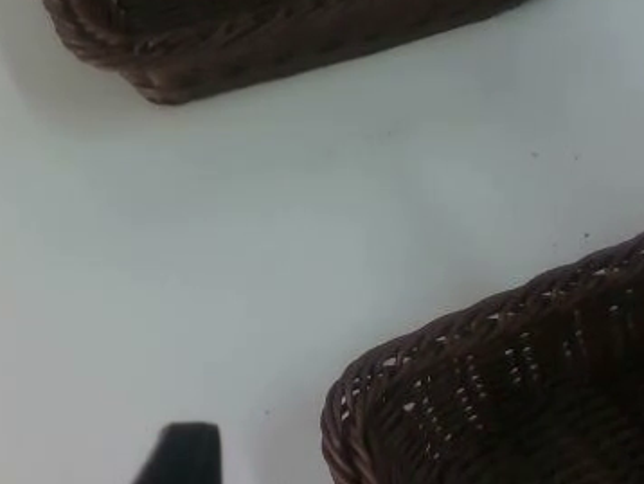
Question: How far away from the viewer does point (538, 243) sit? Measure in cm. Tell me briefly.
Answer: Approximately 51.4 centimeters.

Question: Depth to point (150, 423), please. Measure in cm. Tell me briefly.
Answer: About 46.1 centimeters from the camera.

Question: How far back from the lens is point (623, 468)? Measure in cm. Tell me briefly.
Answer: Looks like 44.7 centimeters.

